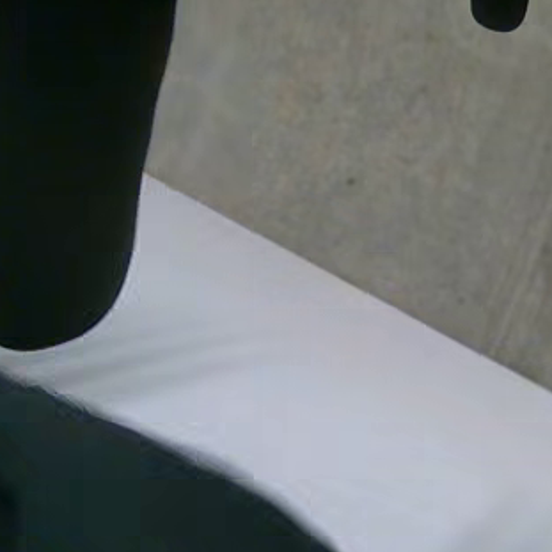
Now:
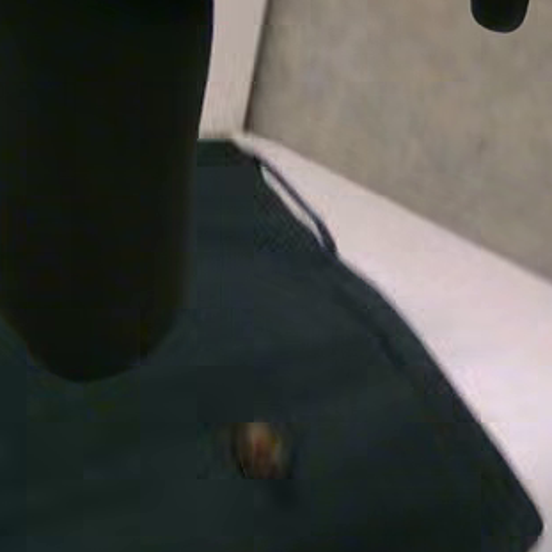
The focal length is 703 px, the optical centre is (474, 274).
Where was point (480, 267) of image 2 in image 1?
[346, 304]
